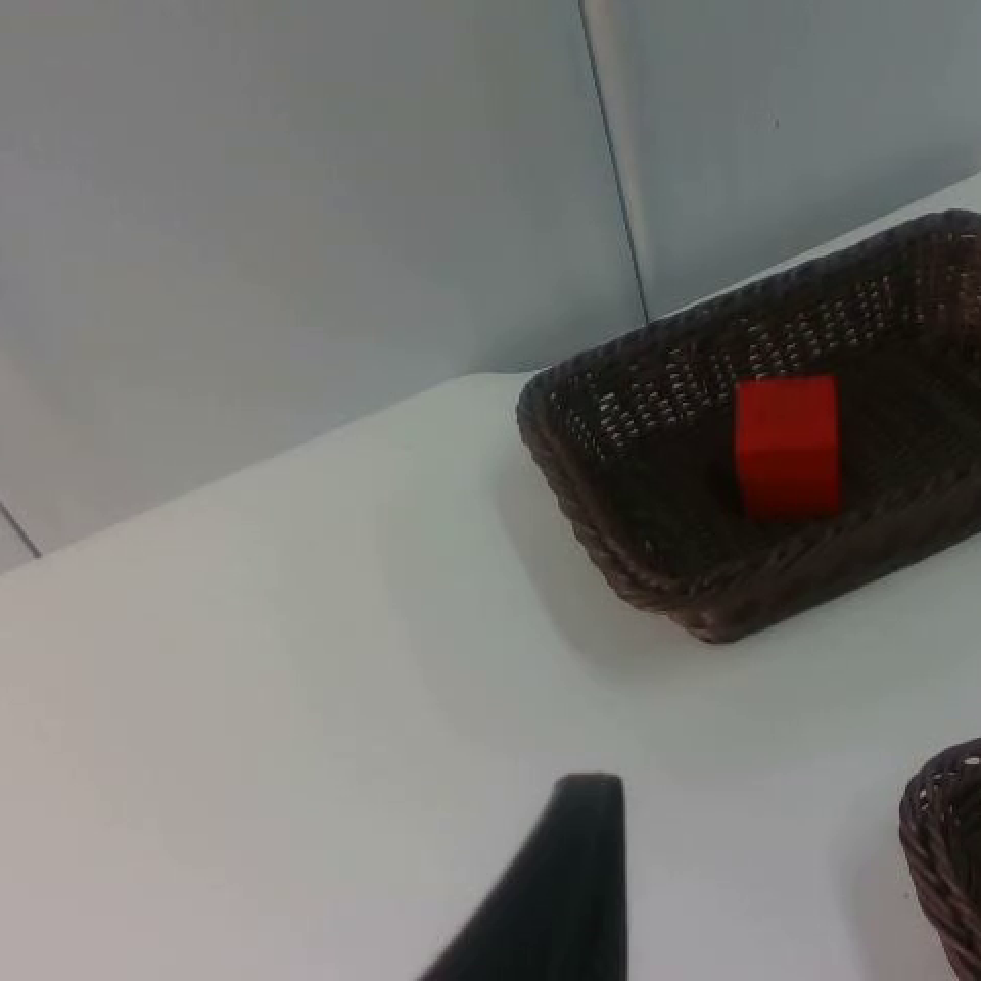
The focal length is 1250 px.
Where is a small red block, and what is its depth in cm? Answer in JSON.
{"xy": [787, 434], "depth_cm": 59.9}
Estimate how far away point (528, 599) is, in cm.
64.7
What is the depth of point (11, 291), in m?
0.634
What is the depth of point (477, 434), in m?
0.748
